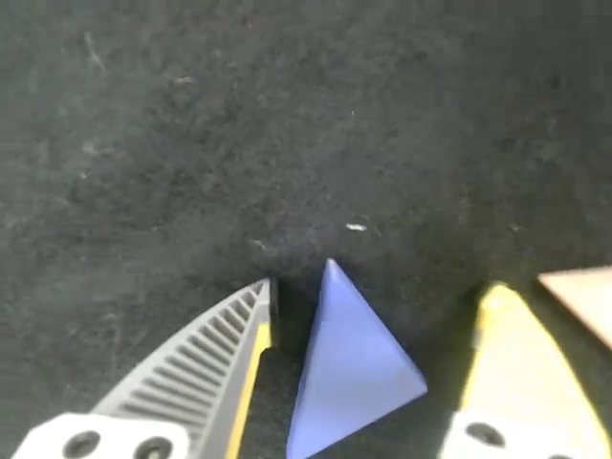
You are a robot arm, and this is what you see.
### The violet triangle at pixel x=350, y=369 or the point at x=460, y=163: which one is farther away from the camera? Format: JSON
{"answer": "violet triangle at pixel x=350, y=369"}

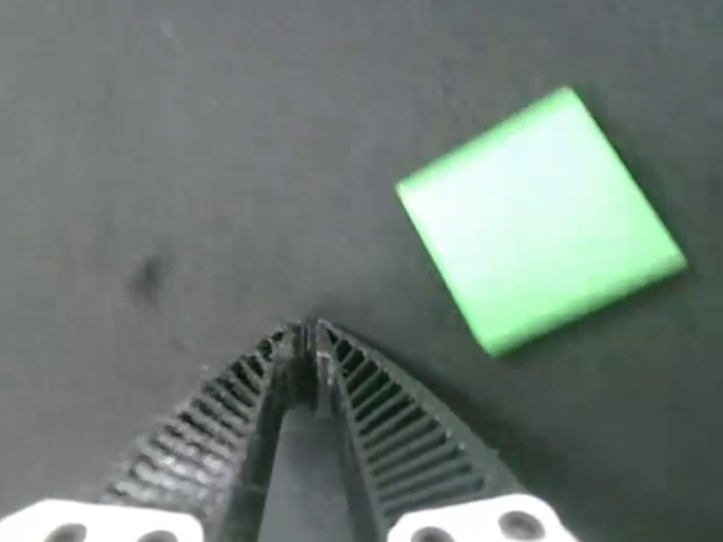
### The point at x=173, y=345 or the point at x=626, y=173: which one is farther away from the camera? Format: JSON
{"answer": "point at x=173, y=345"}

